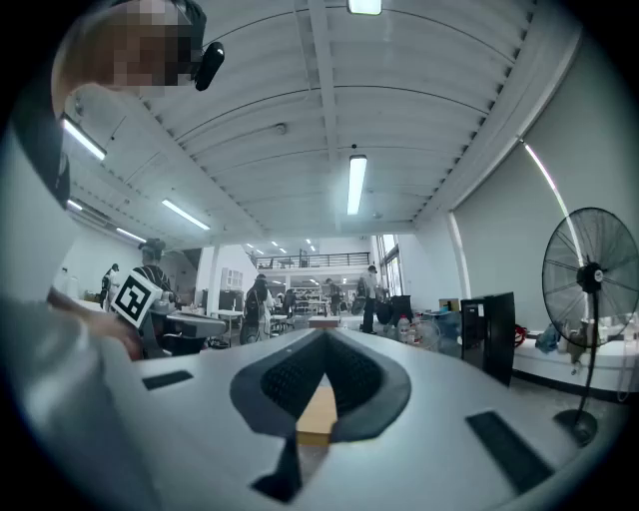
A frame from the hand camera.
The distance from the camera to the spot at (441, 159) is 1.64 m.
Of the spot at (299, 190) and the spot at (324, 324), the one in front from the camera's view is the spot at (299, 190).
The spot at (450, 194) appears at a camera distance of 2.04 m.
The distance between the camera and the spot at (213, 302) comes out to 3.38 m.
